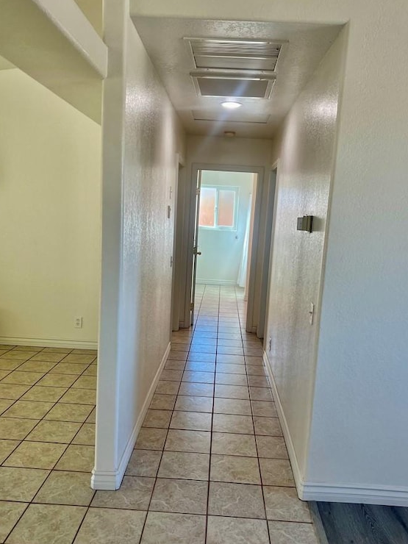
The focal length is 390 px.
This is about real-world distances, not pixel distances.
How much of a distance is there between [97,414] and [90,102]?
1.70 metres

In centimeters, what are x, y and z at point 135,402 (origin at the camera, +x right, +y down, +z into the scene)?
(-43, 83, 247)

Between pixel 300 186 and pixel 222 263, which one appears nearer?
pixel 300 186

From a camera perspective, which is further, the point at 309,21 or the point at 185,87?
the point at 185,87

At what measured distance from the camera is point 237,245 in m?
8.18

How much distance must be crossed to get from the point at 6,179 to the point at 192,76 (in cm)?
231

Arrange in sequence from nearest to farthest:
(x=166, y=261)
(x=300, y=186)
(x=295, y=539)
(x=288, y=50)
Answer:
1. (x=295, y=539)
2. (x=288, y=50)
3. (x=300, y=186)
4. (x=166, y=261)

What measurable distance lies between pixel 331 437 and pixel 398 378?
45 centimetres

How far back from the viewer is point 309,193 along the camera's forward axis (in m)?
2.36

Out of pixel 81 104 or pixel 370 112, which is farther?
pixel 81 104

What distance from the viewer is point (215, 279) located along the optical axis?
8.28 m

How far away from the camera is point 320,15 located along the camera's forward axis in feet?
5.78

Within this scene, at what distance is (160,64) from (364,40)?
1177mm

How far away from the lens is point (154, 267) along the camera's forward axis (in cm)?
293

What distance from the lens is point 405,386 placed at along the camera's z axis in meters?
1.95

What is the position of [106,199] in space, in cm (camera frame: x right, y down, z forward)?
(-46, -34, 187)

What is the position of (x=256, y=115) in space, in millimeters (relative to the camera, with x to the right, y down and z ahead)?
(467, -1374, 3497)

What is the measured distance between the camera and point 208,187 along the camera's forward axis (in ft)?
26.7

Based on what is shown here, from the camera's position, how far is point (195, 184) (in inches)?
187

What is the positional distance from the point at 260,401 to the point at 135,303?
1.43 m

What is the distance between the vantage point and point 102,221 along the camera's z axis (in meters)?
1.89

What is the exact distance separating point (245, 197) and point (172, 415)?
5.94m

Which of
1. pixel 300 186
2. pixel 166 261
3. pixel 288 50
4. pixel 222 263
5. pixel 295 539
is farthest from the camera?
pixel 222 263
